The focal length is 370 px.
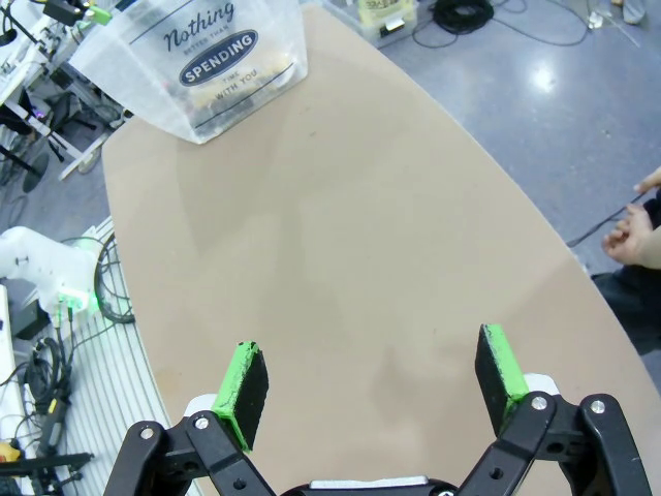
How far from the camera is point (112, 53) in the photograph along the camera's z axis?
1.390 feet

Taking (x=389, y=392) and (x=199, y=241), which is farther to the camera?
(x=199, y=241)

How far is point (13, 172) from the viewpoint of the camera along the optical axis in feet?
8.717

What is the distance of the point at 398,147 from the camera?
0.533m

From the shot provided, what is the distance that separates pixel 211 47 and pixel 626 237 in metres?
0.736

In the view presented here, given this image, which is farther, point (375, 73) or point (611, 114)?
point (611, 114)

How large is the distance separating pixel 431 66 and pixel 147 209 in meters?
1.623

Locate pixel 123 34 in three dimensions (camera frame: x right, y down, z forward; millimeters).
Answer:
(-296, -316, 410)

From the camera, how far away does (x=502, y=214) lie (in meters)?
0.462

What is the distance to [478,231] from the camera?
18.22 inches

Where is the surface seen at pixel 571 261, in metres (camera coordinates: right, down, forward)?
(0.311, 0.007, 0.417)

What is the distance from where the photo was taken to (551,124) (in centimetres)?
142.8

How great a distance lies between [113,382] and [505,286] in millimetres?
775

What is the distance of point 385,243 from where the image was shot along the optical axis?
490 mm

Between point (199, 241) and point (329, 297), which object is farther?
point (199, 241)

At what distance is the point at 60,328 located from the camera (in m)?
0.735

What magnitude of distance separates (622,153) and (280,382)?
5.657ft

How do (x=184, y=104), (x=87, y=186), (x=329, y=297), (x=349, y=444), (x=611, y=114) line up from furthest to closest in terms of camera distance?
(x=87, y=186) → (x=611, y=114) → (x=184, y=104) → (x=329, y=297) → (x=349, y=444)

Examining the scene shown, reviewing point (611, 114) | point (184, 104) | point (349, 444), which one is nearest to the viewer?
point (349, 444)

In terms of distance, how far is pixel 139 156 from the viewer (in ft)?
2.246

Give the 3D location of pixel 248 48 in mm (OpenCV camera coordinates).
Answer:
(-133, -336, 532)

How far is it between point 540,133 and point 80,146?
3.000m

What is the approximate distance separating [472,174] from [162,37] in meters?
0.491
